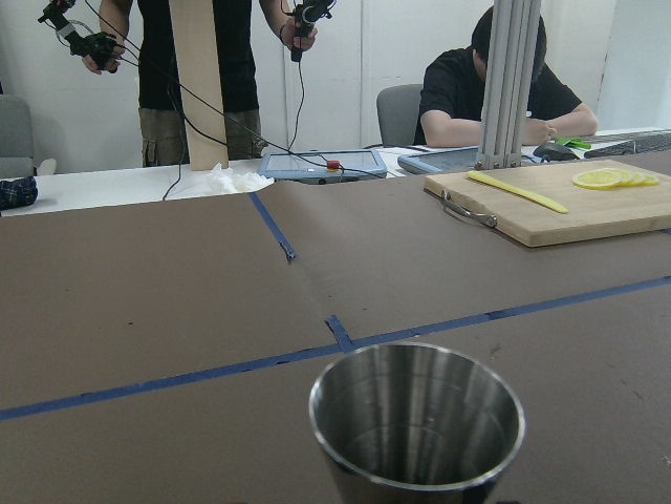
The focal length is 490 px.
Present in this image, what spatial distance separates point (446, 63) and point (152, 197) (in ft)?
3.431

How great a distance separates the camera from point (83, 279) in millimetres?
440

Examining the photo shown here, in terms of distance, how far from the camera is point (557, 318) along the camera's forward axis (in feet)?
1.210

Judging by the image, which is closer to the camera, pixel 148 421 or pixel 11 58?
pixel 148 421

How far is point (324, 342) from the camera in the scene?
343mm

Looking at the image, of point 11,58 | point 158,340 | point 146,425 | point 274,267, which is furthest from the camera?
point 11,58

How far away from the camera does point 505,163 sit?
2.508 feet

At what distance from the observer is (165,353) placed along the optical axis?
0.334 metres

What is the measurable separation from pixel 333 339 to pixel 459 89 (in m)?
1.371

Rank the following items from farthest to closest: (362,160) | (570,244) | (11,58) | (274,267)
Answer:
(11,58)
(362,160)
(570,244)
(274,267)

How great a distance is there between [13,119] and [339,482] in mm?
2308

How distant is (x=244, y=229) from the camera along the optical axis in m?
0.555

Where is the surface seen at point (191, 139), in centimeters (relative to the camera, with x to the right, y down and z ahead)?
(-35.6, -28.4, 120.0)

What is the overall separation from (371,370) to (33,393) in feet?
0.851

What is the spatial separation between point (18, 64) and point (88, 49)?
104.1cm

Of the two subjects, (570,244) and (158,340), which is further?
(570,244)

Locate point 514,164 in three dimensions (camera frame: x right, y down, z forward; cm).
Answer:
(28.1, -14.3, 77.0)

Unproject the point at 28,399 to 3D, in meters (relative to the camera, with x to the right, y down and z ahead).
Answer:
(-0.185, 0.087, 0.292)

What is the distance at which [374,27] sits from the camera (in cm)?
252.8

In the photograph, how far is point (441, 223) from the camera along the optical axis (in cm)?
56.5

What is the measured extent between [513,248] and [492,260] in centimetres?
4.4

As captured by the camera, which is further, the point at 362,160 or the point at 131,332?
the point at 362,160

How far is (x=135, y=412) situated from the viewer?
11.06 inches
